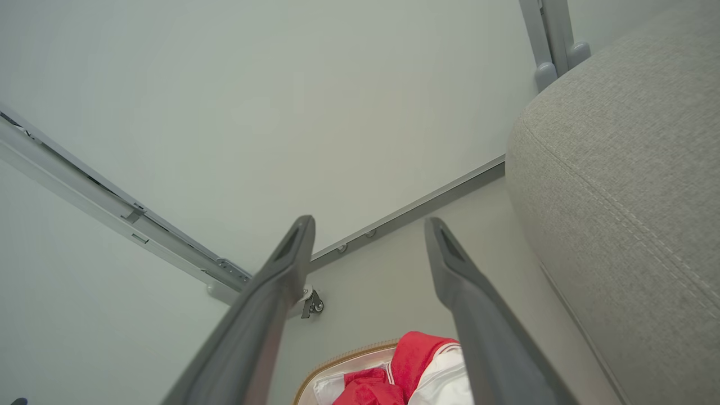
Q1. Point (112, 96) — depth? (in cm) Tell me briefly.
A1. 53.1 centimeters from the camera.

Q2. Point (54, 187) — depth? (in cm) Tell me briefly.
A2. 52.6 centimeters from the camera.

Q3. Point (223, 296) — depth? (in cm) Tell me briefly.
A3. 72.9 centimeters from the camera.

Q4. Point (354, 183) — depth? (in cm) Tell me briefly.
A4. 68.9 centimeters from the camera.

Q5. Point (558, 105) — depth? (in cm) Tell me briefly.
A5. 29.1 centimeters from the camera.

Q6. Point (538, 152) — depth? (in cm) Tell me briefly.
A6. 29.2 centimeters from the camera.

